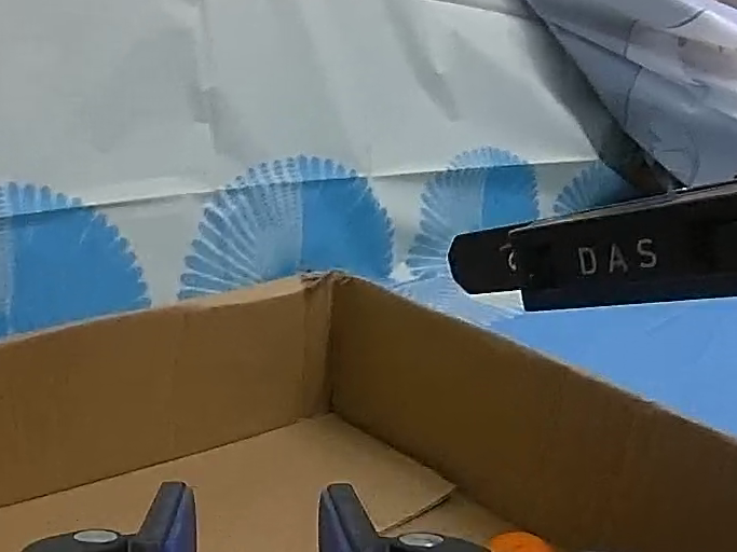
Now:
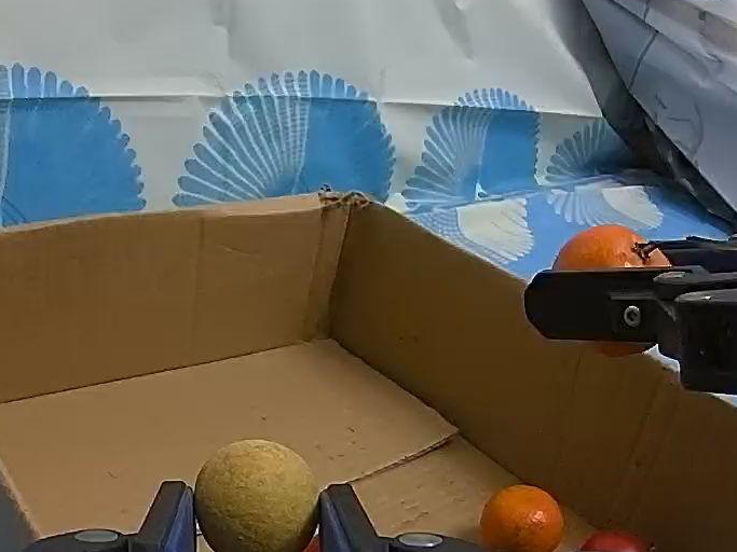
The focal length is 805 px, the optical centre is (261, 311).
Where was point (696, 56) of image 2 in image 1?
[681, 84]
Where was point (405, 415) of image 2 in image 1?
[404, 477]
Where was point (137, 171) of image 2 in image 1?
[139, 272]
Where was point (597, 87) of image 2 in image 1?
[589, 130]
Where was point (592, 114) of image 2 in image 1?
[588, 158]
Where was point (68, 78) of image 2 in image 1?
[62, 190]
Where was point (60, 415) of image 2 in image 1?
[72, 509]
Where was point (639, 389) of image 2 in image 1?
[616, 419]
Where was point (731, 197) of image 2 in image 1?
hidden
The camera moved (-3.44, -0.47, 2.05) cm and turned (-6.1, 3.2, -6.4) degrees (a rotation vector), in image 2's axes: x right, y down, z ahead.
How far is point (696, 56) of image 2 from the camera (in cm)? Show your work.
Same point in image 1: (681, 84)
Lens distortion: too large to triangulate
Depth ≈ 94.3 cm
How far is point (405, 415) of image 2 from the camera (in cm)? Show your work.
Same point in image 1: (404, 477)
Lens distortion: small
Corrected for the turn = (404, 477) rotated by (6.1, -3.2, 6.4) degrees = (342, 400)
Disparity in x = 342 - 405 = -63 px
Pixels from centre = 342 - 261 = 81 px
Depth = (focal length × move right - pixels from centre × move ahead) / disparity = (805 × (-3.44) - 81 × 2.05) / (-63) = (-2769.2 - 166.05) / (-63) = -2935.25 / (-63) = 46.6 cm
